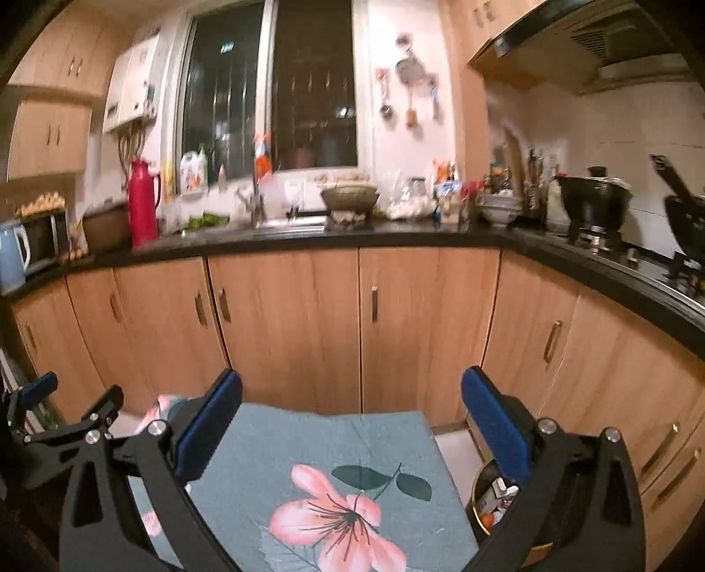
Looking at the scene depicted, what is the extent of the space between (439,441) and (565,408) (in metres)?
0.624

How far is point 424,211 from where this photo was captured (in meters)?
0.975

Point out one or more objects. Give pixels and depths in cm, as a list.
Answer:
- bin (484,506): 41.6 cm

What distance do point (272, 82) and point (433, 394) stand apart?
160.6cm

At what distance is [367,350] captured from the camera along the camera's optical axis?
78.8 cm

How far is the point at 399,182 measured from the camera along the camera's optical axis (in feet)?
3.339

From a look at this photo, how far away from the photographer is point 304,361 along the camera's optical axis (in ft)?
2.633

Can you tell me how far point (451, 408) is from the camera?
90.3 cm

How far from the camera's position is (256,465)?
391 millimetres

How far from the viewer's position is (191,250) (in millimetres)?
660

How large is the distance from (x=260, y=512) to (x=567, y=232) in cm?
123.5

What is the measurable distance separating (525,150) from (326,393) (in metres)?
1.421

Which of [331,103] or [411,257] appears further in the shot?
[331,103]

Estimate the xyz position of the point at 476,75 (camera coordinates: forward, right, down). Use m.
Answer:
(0.857, 0.571, -1.011)

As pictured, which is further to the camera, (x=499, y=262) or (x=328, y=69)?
(x=328, y=69)

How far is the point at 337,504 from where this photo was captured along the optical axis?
1.071 ft

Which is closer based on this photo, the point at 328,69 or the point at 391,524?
the point at 391,524

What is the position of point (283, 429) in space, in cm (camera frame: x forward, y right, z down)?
(47.6, -13.9, 27.1)
